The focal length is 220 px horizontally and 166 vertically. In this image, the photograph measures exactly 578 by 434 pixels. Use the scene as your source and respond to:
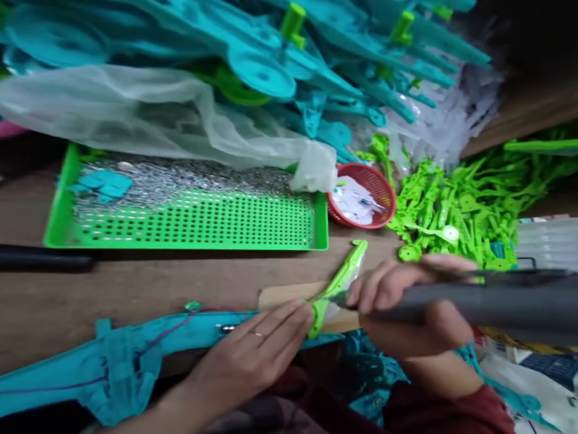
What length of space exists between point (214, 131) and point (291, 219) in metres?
0.153

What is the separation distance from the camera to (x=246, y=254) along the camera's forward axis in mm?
285

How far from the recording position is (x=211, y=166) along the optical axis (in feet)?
0.917

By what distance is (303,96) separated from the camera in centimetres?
23.1

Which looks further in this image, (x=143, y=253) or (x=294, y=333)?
(x=143, y=253)

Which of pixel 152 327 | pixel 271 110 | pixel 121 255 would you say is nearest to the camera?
pixel 152 327

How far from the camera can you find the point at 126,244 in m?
0.244

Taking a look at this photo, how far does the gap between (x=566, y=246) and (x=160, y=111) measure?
0.895 metres

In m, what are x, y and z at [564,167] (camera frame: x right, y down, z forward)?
(0.641, -0.159, 0.418)

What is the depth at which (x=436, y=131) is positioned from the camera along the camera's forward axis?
45.5 cm

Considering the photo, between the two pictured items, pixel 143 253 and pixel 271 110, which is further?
pixel 271 110

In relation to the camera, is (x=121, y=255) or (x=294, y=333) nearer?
(x=294, y=333)

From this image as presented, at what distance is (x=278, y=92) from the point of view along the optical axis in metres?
0.173

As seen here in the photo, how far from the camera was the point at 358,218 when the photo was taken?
0.352 metres

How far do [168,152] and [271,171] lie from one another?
0.359ft

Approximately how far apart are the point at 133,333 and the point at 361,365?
0.517 meters

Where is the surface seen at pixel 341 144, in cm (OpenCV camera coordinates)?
(8.2, -14.5, 34.3)

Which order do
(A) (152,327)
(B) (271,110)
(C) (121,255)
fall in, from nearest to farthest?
(A) (152,327) → (C) (121,255) → (B) (271,110)

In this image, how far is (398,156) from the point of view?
1.479ft

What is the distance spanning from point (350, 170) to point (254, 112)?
16.1 centimetres

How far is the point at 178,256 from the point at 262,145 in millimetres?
175

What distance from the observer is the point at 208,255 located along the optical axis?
0.271 m

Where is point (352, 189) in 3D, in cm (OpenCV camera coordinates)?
(10.8, -6.1, 36.9)
